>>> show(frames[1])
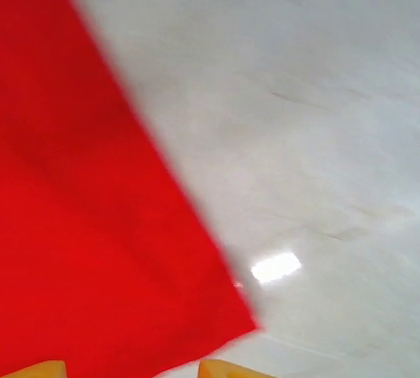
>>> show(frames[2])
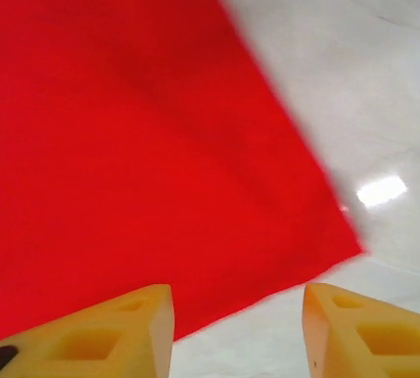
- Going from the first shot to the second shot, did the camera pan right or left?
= left
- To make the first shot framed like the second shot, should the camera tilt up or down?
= down
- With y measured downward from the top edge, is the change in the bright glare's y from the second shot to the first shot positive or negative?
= positive
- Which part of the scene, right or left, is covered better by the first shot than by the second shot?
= right
